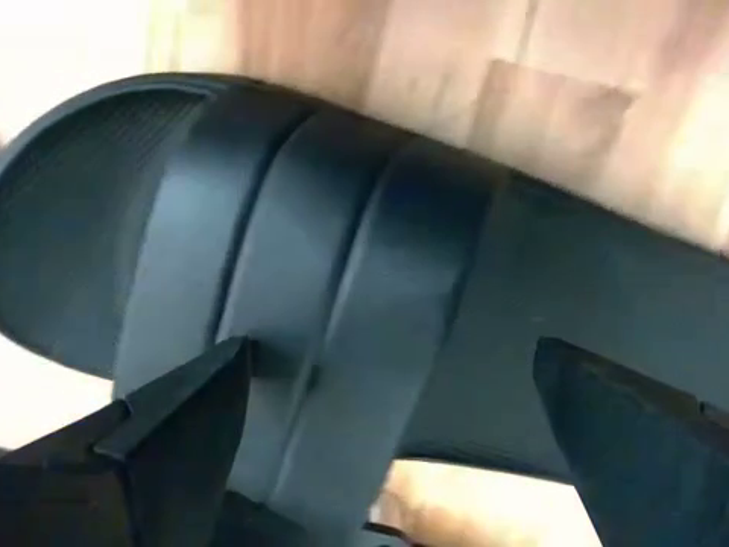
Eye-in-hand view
Query: What offset, measured in the gripper's frame, separates the fingertips from the black slide @ 205,211?
Result: 45 millimetres to the left; 31 millimetres up; 13 millimetres forward
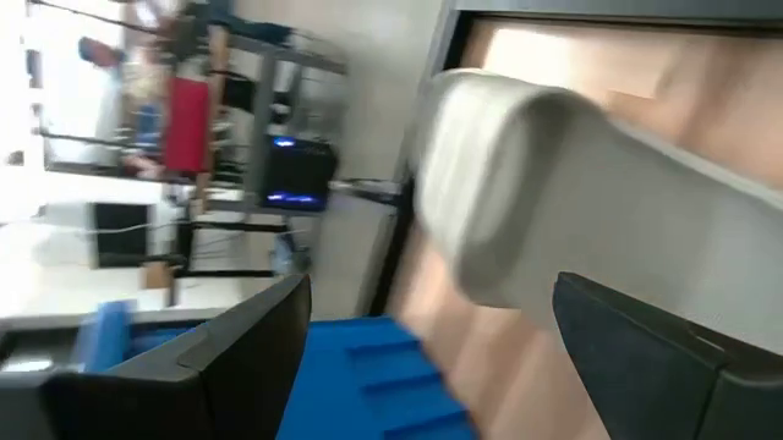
Query: What offset, measured in the gripper's frame, separates the fingertips from the light grey slide @ 558,193?
Result: 64 millimetres to the right; 2 millimetres up; 81 millimetres forward
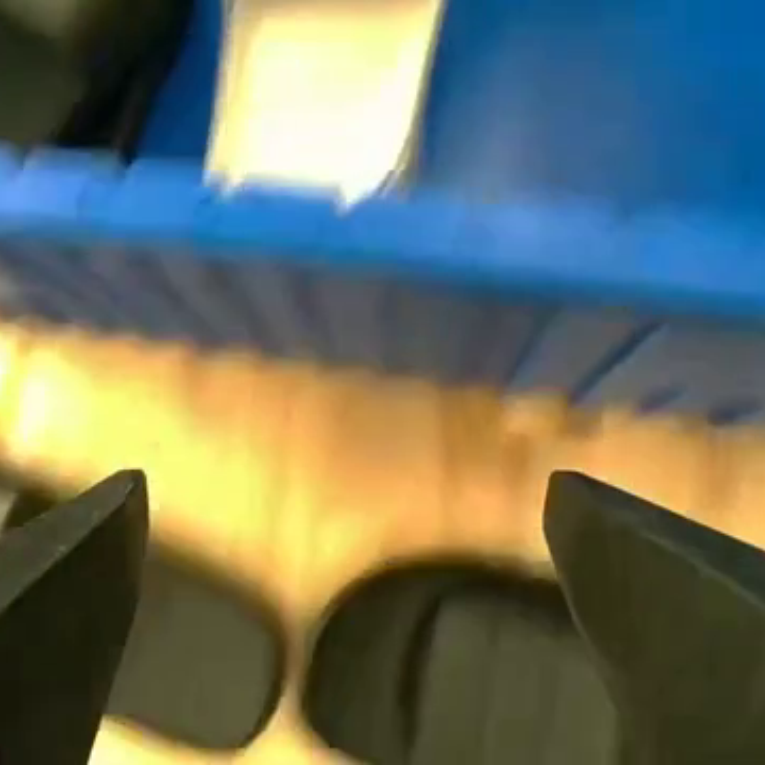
Query: What offset, measured in the gripper's frame, separates the fingertips from the black slide @ 453,681?
Result: 55 millimetres to the right; 162 millimetres down; 136 millimetres forward
